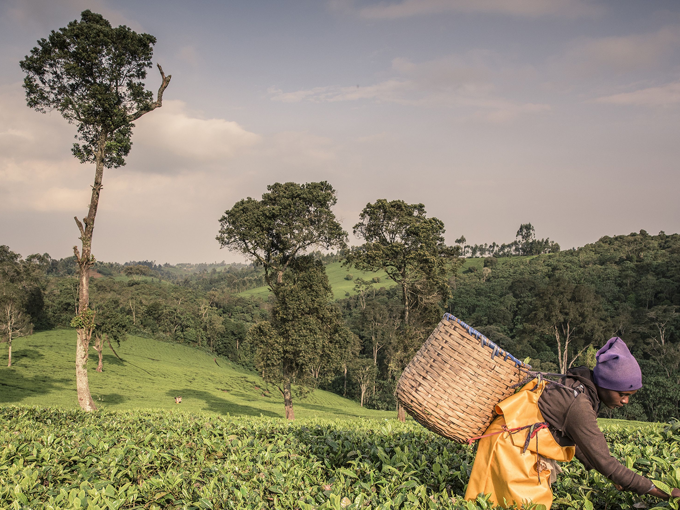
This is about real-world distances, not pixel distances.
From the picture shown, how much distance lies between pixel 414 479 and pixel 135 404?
1189 inches

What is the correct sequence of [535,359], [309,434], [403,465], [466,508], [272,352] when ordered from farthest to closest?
1. [535,359]
2. [272,352]
3. [309,434]
4. [403,465]
5. [466,508]

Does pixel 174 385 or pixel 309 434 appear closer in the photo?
pixel 309 434

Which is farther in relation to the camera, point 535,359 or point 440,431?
point 535,359

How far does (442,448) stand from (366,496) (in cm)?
170

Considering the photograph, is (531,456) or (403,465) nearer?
(531,456)

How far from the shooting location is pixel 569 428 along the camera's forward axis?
2.78 m

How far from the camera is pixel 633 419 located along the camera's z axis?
124ft

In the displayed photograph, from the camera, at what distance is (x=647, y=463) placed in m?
3.75

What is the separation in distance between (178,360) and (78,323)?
47.1m

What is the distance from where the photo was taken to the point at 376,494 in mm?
3425

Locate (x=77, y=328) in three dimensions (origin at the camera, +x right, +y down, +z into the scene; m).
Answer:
(-8.77, 2.49, 14.25)

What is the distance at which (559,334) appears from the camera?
44210 mm

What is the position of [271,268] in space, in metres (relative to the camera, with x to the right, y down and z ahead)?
(-3.30, 0.67, 20.52)

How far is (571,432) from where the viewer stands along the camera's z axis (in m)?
2.77

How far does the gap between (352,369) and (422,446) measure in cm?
5746

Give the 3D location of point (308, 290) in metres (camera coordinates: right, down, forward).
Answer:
(-1.47, 1.71, 19.73)

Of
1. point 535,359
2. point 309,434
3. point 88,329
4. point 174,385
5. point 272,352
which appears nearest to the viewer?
point 309,434

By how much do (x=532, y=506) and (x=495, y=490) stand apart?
266 millimetres

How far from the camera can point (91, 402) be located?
1433 centimetres

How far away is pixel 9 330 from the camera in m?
37.2

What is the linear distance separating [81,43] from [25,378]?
31050 mm

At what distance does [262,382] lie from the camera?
51.7 metres
